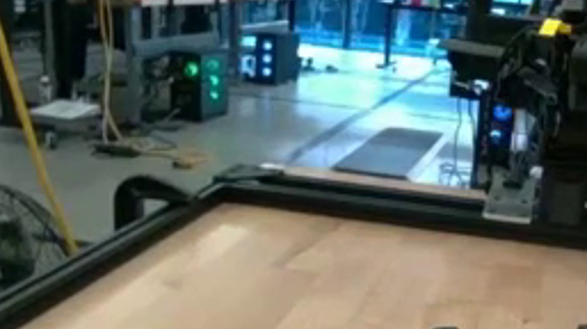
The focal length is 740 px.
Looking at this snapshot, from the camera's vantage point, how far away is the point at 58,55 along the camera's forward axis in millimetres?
4980

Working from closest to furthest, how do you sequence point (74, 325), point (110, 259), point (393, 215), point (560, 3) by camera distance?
point (74, 325) < point (110, 259) < point (560, 3) < point (393, 215)

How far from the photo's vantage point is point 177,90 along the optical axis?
525.4 cm

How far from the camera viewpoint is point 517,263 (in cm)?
66.2

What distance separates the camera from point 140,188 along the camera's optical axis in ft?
2.54

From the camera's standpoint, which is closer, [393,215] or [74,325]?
[74,325]

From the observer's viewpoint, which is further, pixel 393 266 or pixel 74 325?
pixel 393 266

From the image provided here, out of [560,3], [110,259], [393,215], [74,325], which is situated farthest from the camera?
[393,215]

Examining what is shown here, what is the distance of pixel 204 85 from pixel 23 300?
15.597ft

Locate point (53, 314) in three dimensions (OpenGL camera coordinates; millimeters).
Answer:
(-163, -106, -553)

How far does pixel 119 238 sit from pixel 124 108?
4.44 m

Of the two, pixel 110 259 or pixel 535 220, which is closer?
pixel 110 259

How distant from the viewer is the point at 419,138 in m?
4.67

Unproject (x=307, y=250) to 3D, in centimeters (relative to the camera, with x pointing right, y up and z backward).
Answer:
(1.5, -7.9, -68.7)

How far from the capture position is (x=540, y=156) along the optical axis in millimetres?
722

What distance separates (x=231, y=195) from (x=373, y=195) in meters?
0.15

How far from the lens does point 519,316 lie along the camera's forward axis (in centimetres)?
55.2

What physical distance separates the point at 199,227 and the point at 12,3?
4089mm

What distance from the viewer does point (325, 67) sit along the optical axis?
572.0 centimetres

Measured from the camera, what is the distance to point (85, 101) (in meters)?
5.08

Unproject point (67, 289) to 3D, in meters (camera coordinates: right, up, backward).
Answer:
(-0.163, -0.093, -0.584)

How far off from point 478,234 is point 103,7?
4.20m

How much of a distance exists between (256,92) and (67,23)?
4.739ft
